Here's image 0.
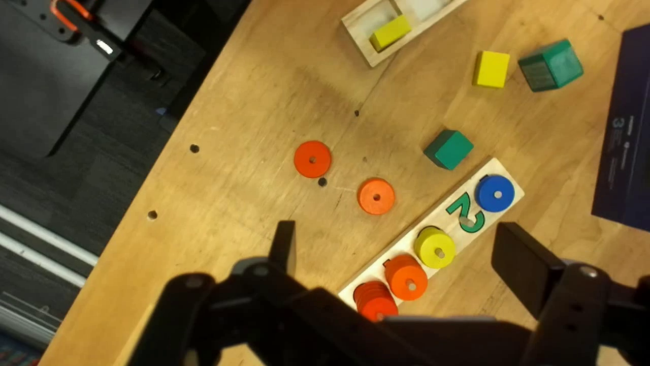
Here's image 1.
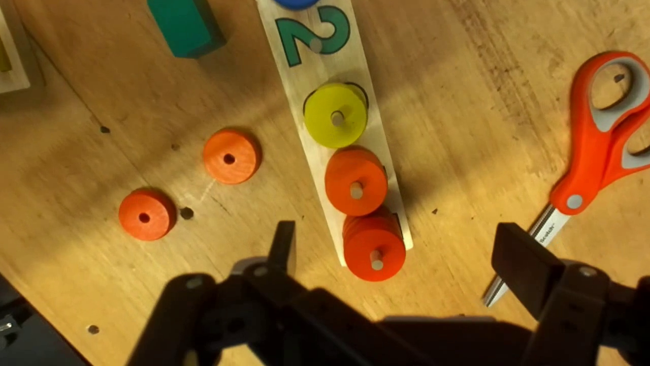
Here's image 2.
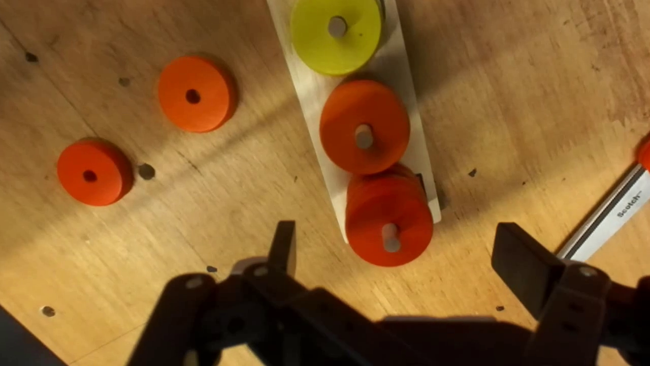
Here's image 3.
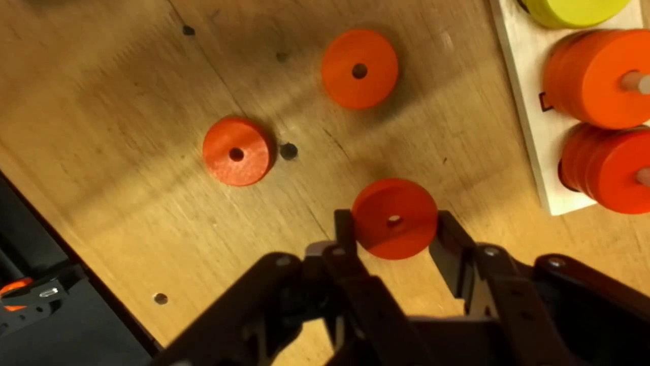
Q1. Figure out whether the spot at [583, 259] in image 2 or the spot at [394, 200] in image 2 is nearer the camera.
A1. spot at [394, 200] in image 2

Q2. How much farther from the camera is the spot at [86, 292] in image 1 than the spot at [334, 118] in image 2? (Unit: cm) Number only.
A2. 13.9

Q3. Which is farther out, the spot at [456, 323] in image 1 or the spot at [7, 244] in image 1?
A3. spot at [7, 244] in image 1

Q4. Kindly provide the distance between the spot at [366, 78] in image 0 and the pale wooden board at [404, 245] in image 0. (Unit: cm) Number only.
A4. 17.1

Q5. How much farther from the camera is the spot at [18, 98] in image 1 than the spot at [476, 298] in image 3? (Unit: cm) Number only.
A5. 12.5

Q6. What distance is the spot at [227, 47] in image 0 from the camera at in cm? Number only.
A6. 35.6

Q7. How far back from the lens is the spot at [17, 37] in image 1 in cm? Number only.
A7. 22.3

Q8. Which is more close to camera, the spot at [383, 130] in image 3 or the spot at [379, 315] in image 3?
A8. spot at [379, 315] in image 3

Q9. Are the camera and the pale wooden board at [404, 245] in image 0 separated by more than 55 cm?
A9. no

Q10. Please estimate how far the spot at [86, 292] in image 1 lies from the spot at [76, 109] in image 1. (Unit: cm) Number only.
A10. 14.1

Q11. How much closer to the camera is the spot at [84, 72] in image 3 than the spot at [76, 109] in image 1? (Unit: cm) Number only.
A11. 5.2

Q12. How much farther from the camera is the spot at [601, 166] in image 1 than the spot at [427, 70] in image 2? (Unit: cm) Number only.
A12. 6.4

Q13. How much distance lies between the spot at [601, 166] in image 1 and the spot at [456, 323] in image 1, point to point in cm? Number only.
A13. 21.3

